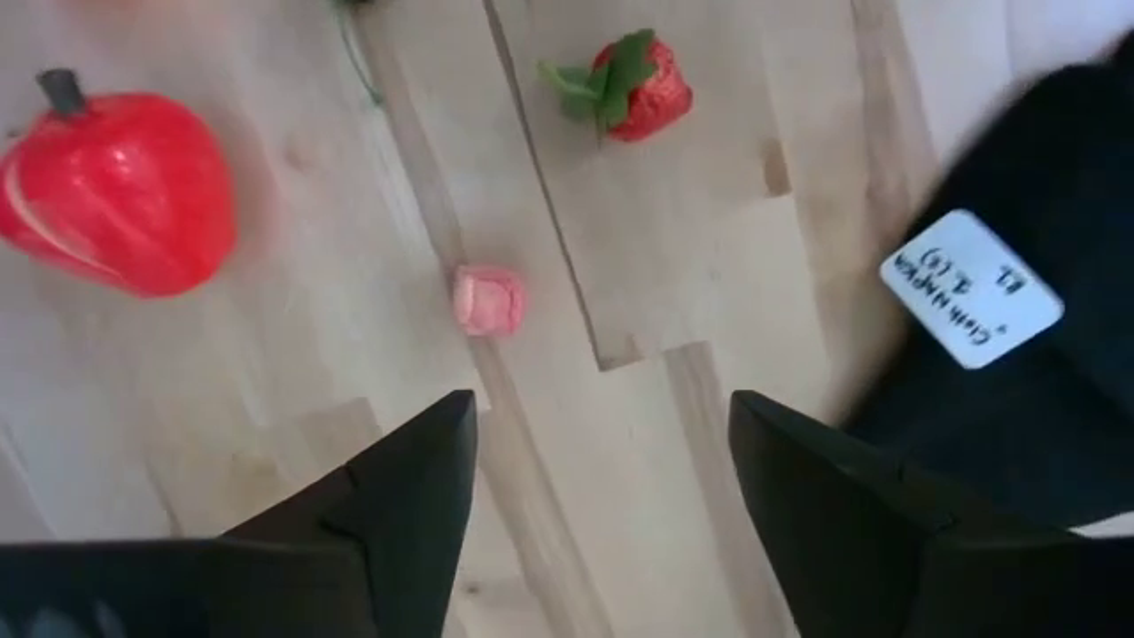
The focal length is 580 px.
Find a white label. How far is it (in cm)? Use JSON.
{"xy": [971, 286], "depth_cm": 20.1}
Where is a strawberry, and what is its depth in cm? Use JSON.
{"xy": [624, 85], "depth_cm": 17.0}
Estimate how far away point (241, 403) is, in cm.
21.5
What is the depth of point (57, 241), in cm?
15.4
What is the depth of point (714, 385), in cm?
22.7
